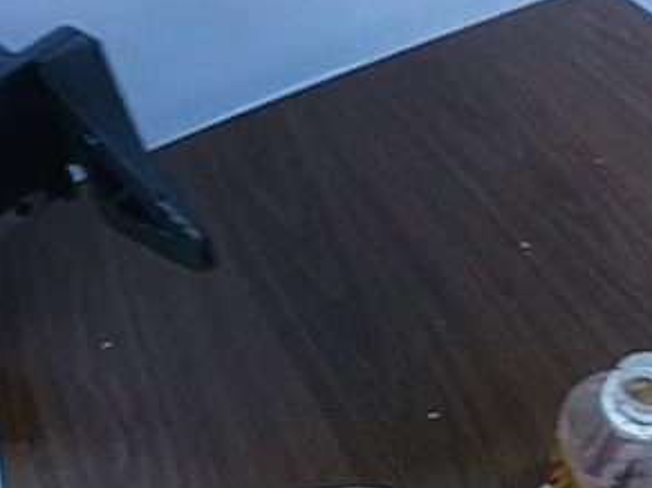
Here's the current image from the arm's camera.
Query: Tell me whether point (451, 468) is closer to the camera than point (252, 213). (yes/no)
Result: yes
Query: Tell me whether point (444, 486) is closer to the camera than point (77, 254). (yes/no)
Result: yes
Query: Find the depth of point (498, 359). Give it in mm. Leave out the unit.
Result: 481
